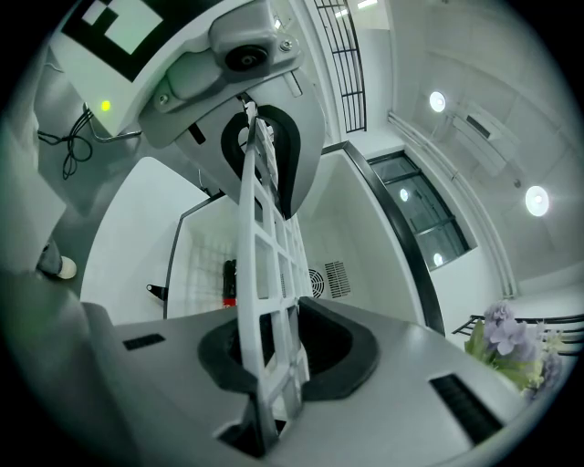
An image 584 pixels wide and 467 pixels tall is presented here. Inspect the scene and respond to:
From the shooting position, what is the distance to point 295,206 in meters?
0.120

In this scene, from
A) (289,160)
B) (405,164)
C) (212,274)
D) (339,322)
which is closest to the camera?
(339,322)

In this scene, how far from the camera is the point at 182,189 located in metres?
0.369

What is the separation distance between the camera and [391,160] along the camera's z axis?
11.080 ft

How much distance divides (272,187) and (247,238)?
5.9cm

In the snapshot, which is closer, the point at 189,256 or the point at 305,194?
the point at 305,194

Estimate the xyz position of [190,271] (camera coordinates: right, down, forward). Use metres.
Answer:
(-0.251, 0.099, 0.289)

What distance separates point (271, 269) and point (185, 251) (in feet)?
1.055

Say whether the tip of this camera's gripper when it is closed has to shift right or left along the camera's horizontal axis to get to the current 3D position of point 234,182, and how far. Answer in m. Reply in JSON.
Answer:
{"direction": "left", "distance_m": 0.034}

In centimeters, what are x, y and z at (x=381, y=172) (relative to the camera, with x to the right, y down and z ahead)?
(260.0, -169.5, 336.2)

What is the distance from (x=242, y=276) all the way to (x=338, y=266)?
321 millimetres

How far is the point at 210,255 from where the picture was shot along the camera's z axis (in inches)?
14.31

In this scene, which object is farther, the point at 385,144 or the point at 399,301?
the point at 385,144

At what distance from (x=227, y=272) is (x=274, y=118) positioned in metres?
0.406

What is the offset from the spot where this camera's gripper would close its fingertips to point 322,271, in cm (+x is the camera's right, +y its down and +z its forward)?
(8.9, 5.1, 24.1)

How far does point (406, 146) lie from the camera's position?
3.050 meters

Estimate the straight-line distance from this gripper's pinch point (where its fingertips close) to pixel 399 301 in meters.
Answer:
0.142

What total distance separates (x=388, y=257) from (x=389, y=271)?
1.9 centimetres

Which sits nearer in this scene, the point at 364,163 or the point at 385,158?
the point at 364,163

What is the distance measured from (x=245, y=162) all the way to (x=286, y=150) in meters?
0.032

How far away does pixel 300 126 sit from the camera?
0.253 ft

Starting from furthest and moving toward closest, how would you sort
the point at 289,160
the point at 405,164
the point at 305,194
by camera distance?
the point at 405,164 → the point at 305,194 → the point at 289,160

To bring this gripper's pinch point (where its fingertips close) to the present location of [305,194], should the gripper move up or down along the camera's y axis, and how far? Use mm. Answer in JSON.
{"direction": "up", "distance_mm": 85}

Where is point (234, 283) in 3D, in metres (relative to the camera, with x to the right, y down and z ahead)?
(-0.165, 0.151, 0.372)

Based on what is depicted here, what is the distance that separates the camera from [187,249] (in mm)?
302

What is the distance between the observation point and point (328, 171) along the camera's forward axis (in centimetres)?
25.2

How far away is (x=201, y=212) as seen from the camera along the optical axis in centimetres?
30.2
